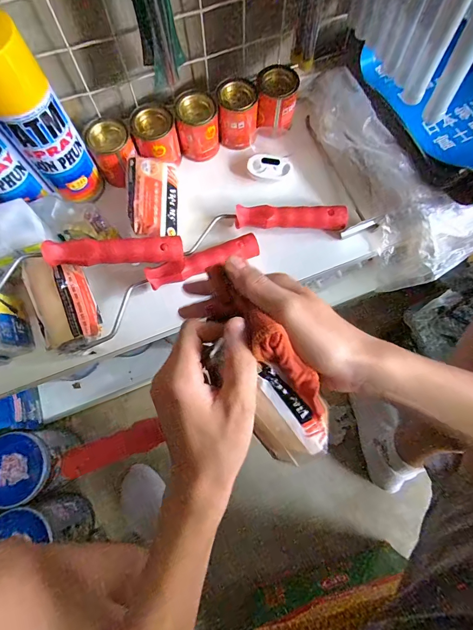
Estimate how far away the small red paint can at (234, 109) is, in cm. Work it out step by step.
Opposite edges: (235, 78), (241, 149)
Physical size ≈ 9.6 cm
Apparent size = sqrt((241 - 235)^2 + (149 - 78)^2) = 71 px
Focal length ≈ 340 px
Depth = focal length * physical size / apparent size = 340 * 9.6 / 71 = 46.0 cm
